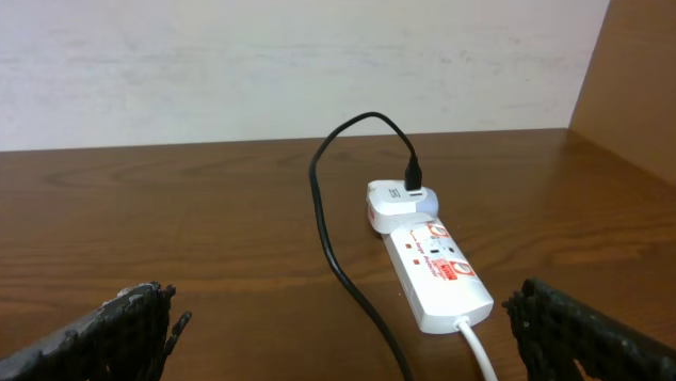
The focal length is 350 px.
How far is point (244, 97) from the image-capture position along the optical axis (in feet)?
1.829

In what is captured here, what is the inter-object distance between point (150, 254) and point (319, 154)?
10.73 inches

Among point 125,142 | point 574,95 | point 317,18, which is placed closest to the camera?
point 317,18

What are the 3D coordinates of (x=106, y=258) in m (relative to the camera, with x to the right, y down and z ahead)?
(-0.234, 0.069, 0.344)

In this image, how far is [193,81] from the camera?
0.533 meters

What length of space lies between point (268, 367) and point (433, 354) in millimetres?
122

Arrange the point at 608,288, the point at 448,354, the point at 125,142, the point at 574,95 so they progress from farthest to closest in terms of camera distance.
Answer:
the point at 574,95, the point at 125,142, the point at 608,288, the point at 448,354

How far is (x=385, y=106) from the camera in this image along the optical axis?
60.2cm

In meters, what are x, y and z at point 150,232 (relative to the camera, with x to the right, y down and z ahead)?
(-0.208, 0.046, 0.382)

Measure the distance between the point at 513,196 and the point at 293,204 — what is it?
286 mm

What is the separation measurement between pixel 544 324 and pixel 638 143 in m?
0.626

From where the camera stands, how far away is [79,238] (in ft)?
1.219

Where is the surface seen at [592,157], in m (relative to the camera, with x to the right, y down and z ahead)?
(0.410, -0.053, 0.556)

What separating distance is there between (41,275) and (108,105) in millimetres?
309

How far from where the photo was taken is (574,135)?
0.635 meters

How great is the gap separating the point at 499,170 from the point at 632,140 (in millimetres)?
230

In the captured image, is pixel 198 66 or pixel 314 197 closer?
pixel 314 197

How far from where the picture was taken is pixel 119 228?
0.385 metres

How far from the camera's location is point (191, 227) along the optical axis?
1.273 feet

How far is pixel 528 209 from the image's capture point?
1.401 feet

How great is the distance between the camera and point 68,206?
1.390ft

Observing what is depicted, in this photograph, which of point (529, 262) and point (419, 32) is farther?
point (419, 32)

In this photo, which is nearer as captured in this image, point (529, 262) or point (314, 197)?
point (529, 262)
